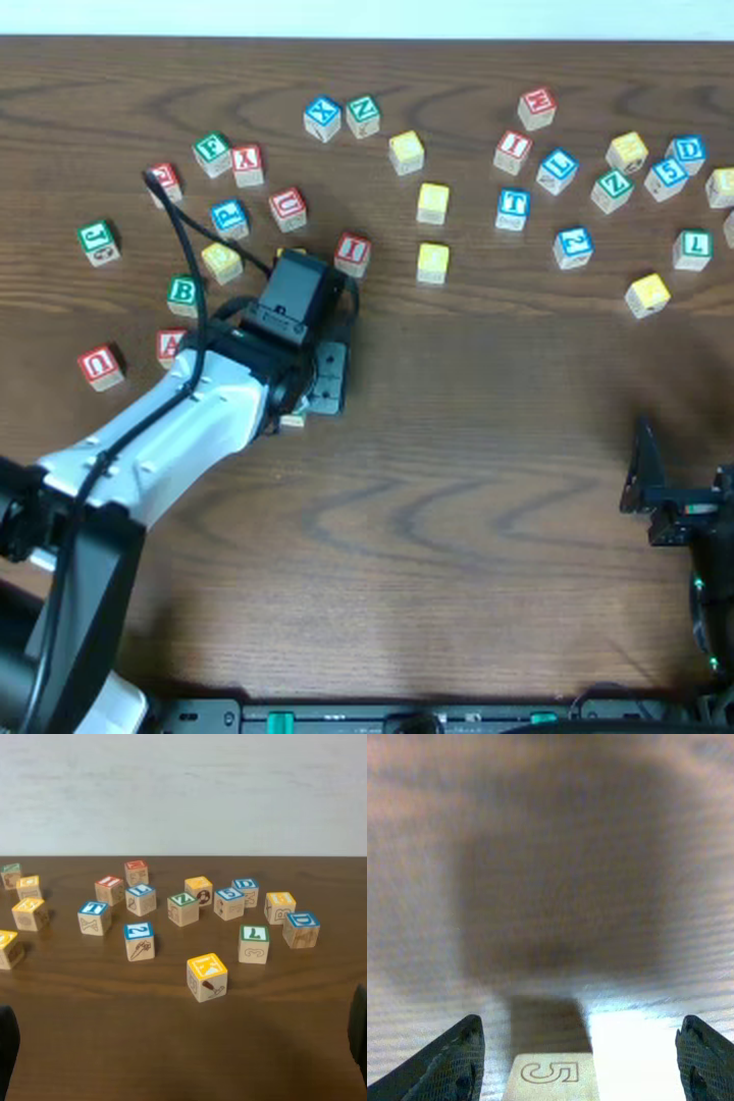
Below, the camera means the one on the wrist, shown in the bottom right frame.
<question>What's the planar correction from the current tool axis to the wooden cube @ (550, 1075)? A rough figure will do.</question>
<answer>Left: 0in, then down: 1in</answer>
